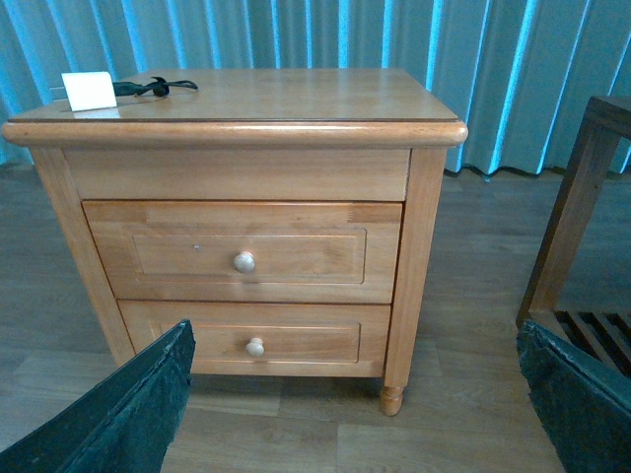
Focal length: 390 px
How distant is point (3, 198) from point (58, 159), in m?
Somewhere around 1.294 metres.
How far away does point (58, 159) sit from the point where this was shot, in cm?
I'd estimate 42.1 centimetres.
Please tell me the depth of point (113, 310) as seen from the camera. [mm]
That's 533 millimetres.
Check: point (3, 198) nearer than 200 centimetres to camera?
Yep.
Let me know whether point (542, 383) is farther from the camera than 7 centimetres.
Yep.
